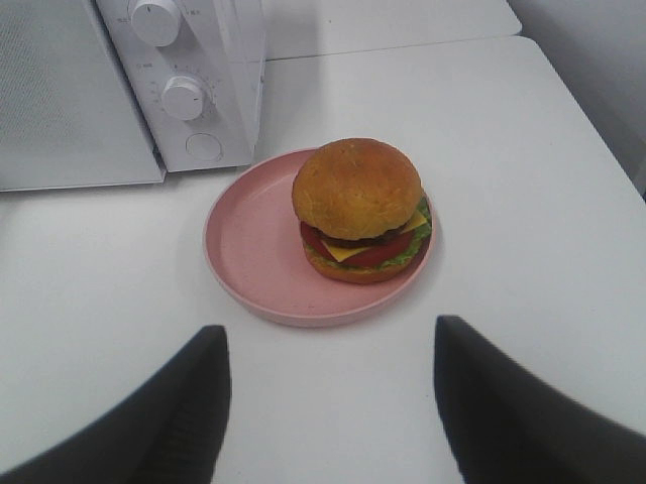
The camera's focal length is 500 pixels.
Query: how far away is pixel [180, 147] from pixel [154, 22]
Give it in centimeters.
Result: 13.8 centimetres.
Query: Range to pixel [418, 39] in centimeters?
Result: 73.0 centimetres.
Query: What's the camera depth reading for pixel [540, 406] in centimeters?
Result: 7.8 centimetres.
